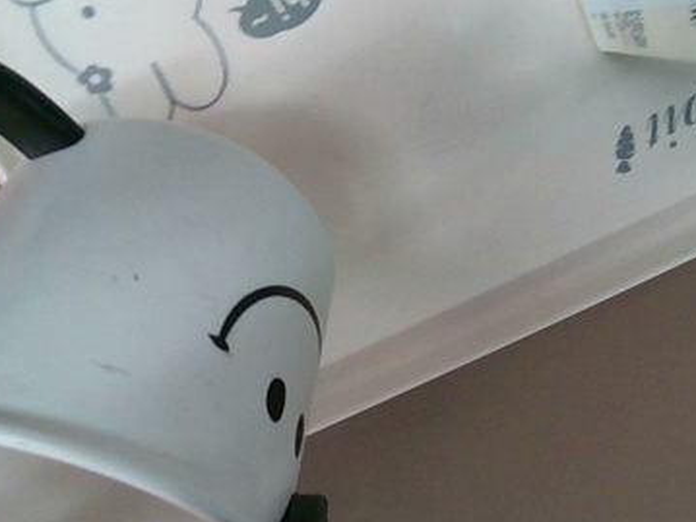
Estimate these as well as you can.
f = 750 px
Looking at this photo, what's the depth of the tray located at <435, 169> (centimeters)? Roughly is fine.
about 27 cm
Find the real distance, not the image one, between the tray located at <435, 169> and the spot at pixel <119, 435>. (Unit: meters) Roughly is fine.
about 0.18 m
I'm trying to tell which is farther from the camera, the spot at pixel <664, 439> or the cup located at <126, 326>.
the spot at pixel <664, 439>
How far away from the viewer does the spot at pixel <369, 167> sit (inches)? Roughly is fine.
about 10 in
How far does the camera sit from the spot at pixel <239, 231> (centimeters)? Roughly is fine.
about 14 cm
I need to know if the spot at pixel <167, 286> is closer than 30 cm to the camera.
yes
